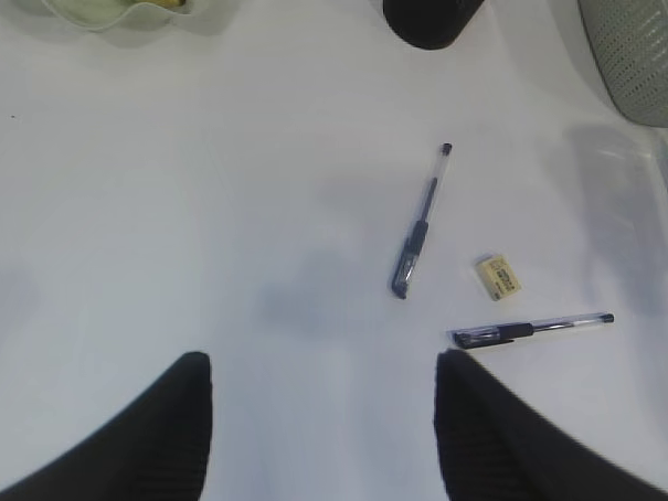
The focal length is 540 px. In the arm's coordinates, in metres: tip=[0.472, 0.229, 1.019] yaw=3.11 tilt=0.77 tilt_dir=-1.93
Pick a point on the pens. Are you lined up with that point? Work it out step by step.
Pens: pixel (416, 226)
Going straight down, the gripper lands at: (201, 425)
Offset right in the picture ≈ 0.154 m
Offset up in the picture ≈ 0.152 m
Picture right, in the arm's axes = (cos(yaw), sin(yaw)) = (cos(3.11), sin(3.11)) = (-1.000, 0.032)
Picture up, in the arm's axes = (-sin(yaw), cos(yaw)) = (-0.032, -1.000)
Move = offset right × picture right + offset up × picture up = 0.154 × (-1.000, 0.032) + 0.152 × (-0.032, -1.000) = (-0.159, -0.147) m
Goal = tip + move = (0.472, 0.229) + (-0.159, -0.147) = (0.313, 0.082) m
Length of the move = √((-0.159)² + (-0.147)²) = 0.217 m
Lined up (within 0.02 m)? 0.217 ≥ 0.02, so no
